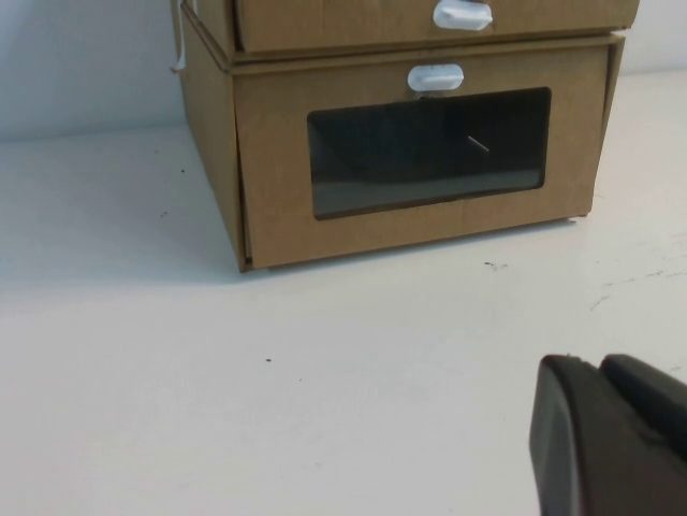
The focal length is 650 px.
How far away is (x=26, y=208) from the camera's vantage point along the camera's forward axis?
1.437ft

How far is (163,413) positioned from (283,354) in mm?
63

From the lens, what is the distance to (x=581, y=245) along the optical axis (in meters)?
0.409

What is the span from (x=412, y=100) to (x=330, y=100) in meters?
0.048

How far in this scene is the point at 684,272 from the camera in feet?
1.265

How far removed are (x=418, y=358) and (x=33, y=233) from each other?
0.256m

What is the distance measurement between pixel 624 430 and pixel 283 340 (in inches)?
9.80

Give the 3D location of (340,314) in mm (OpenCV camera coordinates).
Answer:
(2, 26, 347)

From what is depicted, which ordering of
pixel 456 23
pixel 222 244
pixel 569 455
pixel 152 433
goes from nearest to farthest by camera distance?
pixel 569 455, pixel 152 433, pixel 456 23, pixel 222 244

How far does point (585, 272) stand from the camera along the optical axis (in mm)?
384

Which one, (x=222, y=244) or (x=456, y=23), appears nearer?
(x=456, y=23)

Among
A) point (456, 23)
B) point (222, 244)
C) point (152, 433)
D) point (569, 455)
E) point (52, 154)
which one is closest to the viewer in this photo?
point (569, 455)

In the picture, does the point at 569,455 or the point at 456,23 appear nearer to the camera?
the point at 569,455

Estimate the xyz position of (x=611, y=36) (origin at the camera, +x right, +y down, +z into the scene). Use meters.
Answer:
(0.155, -0.131, 0.372)

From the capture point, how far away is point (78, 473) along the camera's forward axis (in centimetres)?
26.0

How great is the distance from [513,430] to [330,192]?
0.171 meters

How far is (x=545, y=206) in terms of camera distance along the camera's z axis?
0.419 meters

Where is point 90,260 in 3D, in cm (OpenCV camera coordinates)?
(-14.5, -0.3, 38.6)

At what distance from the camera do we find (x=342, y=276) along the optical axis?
37.7 cm

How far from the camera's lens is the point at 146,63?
0.528 meters

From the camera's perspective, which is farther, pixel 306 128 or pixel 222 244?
pixel 222 244

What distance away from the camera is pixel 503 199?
1.328 feet

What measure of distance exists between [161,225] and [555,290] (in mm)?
246
